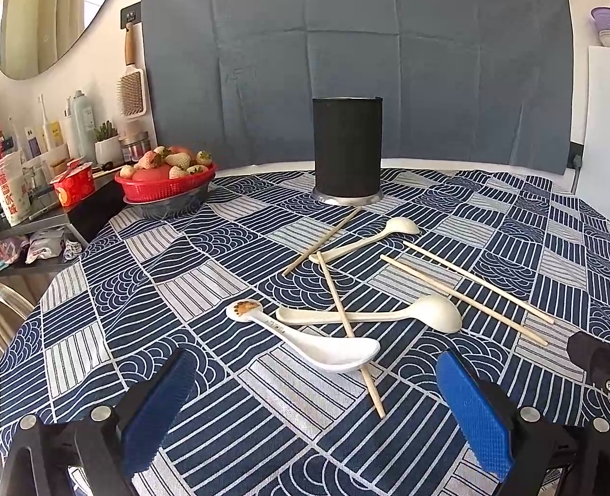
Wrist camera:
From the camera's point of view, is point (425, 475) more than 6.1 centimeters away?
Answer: yes
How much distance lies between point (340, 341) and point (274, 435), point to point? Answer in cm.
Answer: 7.9 centimeters
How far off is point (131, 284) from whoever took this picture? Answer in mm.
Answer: 289 millimeters
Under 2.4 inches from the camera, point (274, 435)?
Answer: no
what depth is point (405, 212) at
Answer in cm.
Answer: 41.3 centimeters
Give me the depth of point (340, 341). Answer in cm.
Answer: 19.8 centimeters
